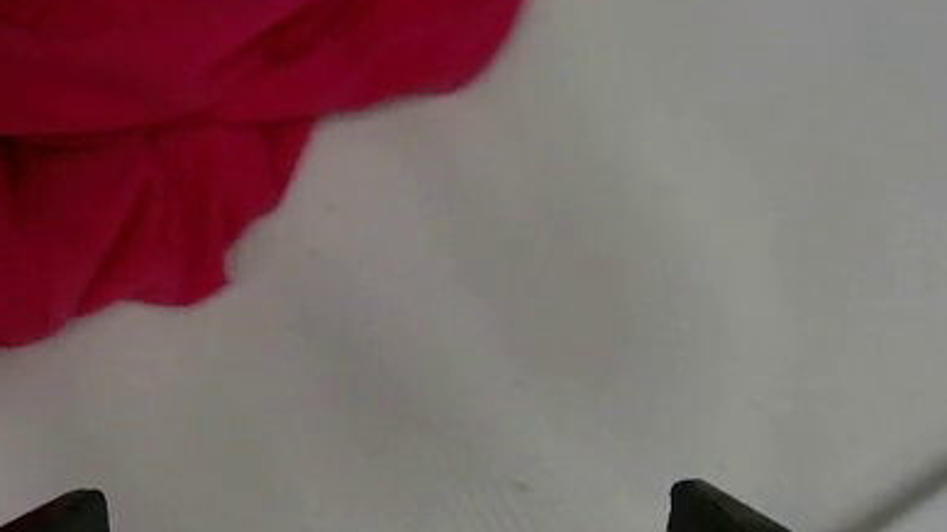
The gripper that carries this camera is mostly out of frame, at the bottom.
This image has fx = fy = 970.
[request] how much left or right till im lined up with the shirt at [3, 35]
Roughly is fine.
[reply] left 11 cm
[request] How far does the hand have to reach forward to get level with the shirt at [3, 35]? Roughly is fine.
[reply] about 16 cm
